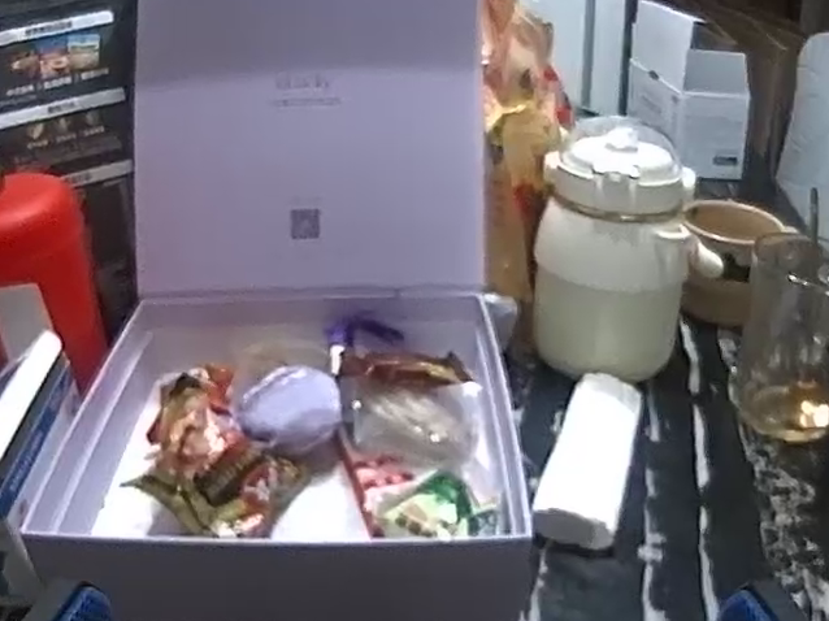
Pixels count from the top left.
<question>Were this image turned on its side clockwise, would the rounded purple soft pouch be shown above or below the white roll?</question>
<answer>above</answer>
<question>To spot the red canister near the beginning of an edge-to-edge sweep of the photo, should the sweep begin at the right or left edge?</question>
<answer>left</answer>
<question>To centre the rounded purple soft pouch in the photo, should the camera be panned right or left?</question>
<answer>left</answer>
<question>Which way should a wrist camera swing, left or right, to re-center its view from the white roll to the red canister?</question>
<answer>left</answer>
<question>To push the cream ceramic pot @ x=613, y=276 aside, should the gripper travel along the right or left part of the frame?</question>
<answer>right</answer>
<question>After mirroring the image top-to-bottom, which would appear higher, the rounded purple soft pouch or the red canister?</question>
<answer>the rounded purple soft pouch</answer>
